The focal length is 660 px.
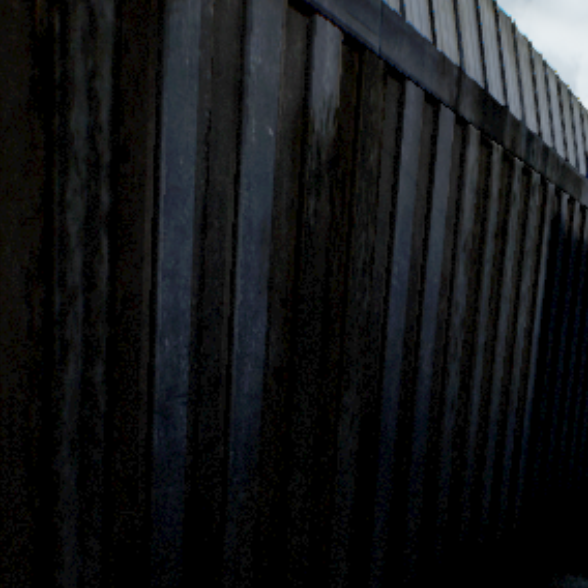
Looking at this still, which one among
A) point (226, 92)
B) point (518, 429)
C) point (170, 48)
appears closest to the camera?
point (170, 48)

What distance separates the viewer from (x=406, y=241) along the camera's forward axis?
116 inches

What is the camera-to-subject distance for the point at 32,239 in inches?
67.7

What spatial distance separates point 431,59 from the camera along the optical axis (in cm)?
303

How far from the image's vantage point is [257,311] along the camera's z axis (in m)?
2.26

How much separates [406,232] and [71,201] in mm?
1563

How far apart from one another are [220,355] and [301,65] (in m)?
1.02

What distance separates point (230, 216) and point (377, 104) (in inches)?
36.0

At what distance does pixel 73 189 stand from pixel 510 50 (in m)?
21.6

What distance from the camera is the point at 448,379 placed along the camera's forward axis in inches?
131

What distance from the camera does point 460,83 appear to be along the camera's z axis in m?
3.25

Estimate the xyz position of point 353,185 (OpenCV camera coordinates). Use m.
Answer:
(0.25, -0.40, 2.66)

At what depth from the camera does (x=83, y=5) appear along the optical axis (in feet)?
5.95

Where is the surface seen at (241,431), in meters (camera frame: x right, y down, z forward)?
(-0.16, 0.46, 2.20)

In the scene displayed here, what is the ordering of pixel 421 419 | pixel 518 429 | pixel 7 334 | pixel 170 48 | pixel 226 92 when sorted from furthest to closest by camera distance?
1. pixel 518 429
2. pixel 421 419
3. pixel 226 92
4. pixel 170 48
5. pixel 7 334

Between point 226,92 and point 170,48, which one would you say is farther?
point 226,92

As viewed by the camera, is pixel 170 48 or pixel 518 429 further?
pixel 518 429

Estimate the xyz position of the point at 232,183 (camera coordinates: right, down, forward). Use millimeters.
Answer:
(-164, -318, 2201)

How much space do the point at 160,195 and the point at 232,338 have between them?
1.58ft

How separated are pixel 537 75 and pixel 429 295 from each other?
72.9ft

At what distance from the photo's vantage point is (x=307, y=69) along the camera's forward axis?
8.05 ft

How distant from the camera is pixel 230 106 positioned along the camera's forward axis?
219cm
